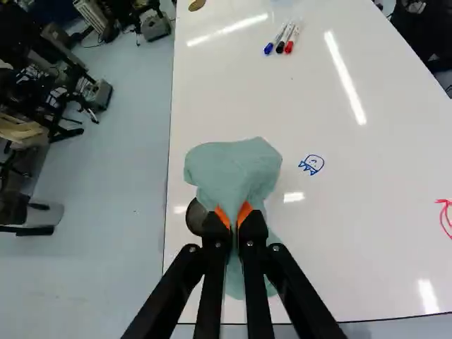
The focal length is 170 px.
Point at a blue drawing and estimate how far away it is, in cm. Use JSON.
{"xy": [312, 164], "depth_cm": 33.1}
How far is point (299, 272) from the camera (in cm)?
10.5
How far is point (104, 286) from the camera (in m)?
1.203
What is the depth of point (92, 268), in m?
1.286
